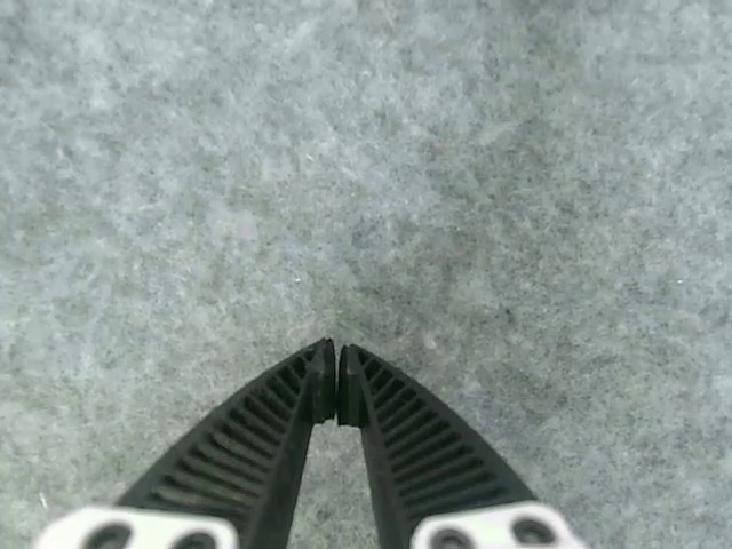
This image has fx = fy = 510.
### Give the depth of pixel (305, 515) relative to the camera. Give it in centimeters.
14.0 cm, roughly.

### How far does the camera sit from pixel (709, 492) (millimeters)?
About 157 mm.

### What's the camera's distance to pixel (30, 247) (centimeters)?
I'd say 12.9 cm.

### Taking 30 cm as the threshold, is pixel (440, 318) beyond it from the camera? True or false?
False

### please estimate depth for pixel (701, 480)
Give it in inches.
Its depth is about 6.1 in.

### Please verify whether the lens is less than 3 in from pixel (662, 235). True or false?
False

